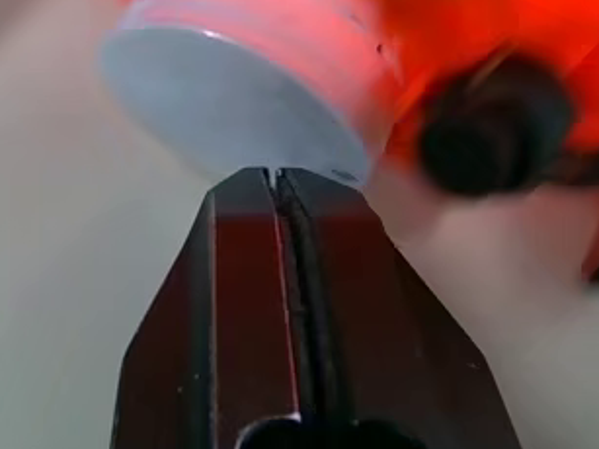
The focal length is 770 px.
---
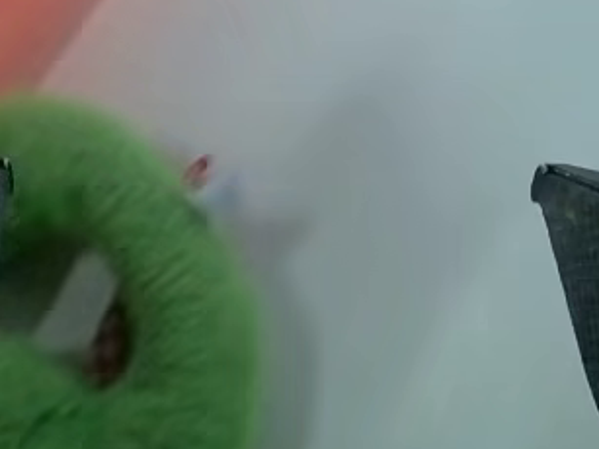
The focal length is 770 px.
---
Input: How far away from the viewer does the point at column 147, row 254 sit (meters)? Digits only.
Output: 0.117
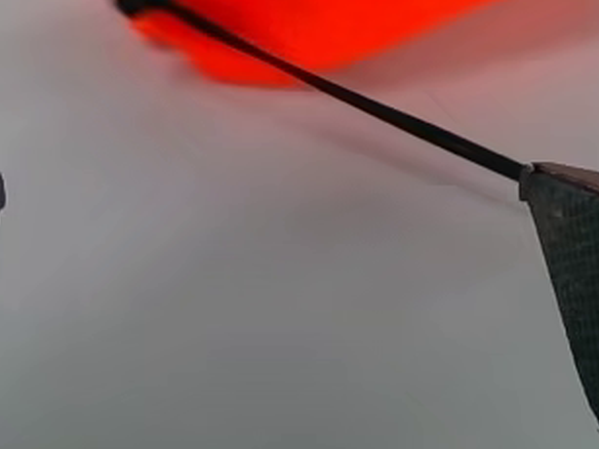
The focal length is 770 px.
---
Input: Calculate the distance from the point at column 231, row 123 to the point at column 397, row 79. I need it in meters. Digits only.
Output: 0.049
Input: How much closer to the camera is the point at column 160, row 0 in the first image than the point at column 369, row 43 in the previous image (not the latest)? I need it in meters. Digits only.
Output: 0.060
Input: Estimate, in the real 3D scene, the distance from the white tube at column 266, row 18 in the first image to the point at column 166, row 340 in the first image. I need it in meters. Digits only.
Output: 0.048
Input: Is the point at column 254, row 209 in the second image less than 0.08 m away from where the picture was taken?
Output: no
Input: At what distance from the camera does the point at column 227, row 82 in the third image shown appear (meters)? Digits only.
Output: 0.219
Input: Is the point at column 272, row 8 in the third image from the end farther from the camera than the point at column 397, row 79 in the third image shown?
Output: no
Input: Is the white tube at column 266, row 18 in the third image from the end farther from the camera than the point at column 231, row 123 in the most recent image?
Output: no
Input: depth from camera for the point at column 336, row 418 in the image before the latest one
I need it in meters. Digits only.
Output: 0.125
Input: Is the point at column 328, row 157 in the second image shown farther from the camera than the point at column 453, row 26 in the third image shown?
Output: no
